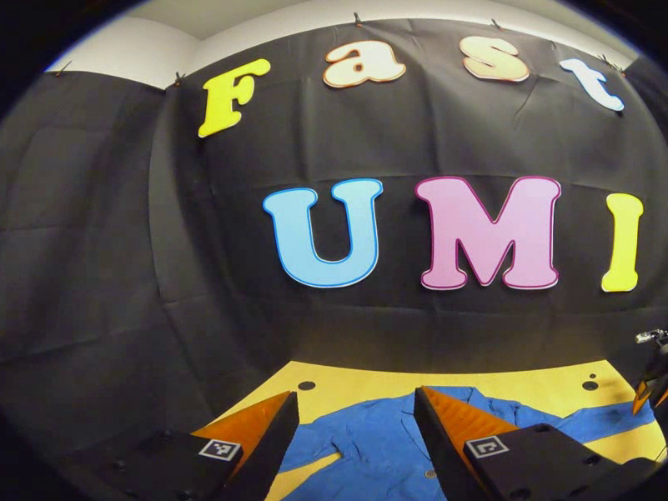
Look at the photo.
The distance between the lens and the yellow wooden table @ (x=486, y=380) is 56cm.
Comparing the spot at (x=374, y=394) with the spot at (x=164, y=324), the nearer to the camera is the spot at (x=374, y=394).
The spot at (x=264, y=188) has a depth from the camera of 76cm.
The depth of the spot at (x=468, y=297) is 59cm.
